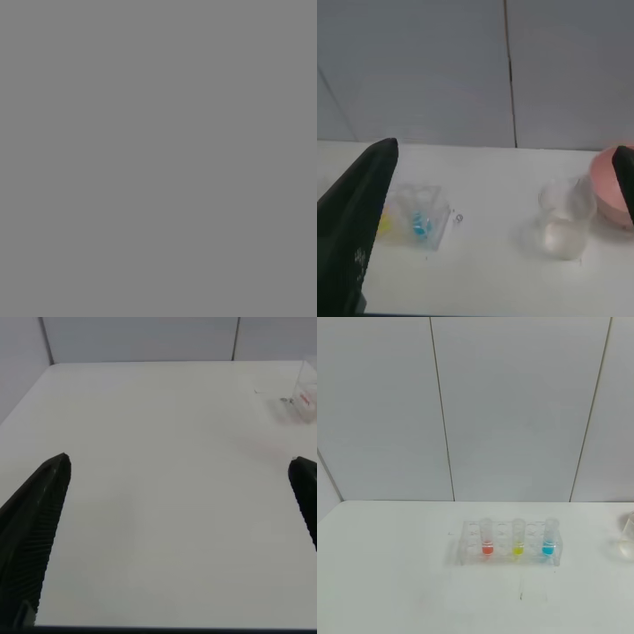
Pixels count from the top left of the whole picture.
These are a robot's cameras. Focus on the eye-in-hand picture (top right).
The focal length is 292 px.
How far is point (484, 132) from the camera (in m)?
0.617
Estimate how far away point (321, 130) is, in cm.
72.1
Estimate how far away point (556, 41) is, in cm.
45.2
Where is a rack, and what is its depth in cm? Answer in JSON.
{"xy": [416, 215], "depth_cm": 46.4}
